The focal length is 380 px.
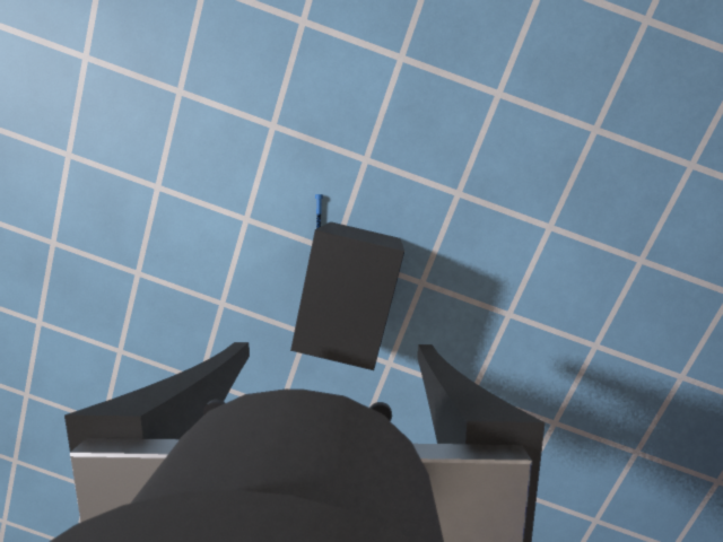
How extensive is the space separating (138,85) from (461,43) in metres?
0.19

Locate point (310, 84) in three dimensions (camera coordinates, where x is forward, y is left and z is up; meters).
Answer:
(0.217, 0.030, 0.108)

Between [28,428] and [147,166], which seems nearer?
[147,166]

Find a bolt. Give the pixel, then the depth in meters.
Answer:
[319,209], 0.228 meters

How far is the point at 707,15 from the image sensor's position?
0.651ft

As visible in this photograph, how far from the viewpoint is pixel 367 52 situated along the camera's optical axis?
0.695ft

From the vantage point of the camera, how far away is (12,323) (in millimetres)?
260

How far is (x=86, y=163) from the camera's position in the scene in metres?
0.23

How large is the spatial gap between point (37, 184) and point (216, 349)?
0.15 meters

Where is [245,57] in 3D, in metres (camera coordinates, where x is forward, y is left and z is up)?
(0.216, 0.066, 0.123)

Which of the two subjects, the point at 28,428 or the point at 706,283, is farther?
the point at 28,428

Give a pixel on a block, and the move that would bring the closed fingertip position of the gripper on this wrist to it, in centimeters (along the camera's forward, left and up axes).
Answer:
(347,295), offset (2.1, -0.5, 2.2)

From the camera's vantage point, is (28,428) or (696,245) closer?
(696,245)

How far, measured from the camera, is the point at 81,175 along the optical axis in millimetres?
236

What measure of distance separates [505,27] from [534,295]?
0.15 metres

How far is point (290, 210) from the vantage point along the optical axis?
0.763ft

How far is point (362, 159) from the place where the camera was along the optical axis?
0.735 ft

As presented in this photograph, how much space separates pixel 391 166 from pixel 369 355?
111mm

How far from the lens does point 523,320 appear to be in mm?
238
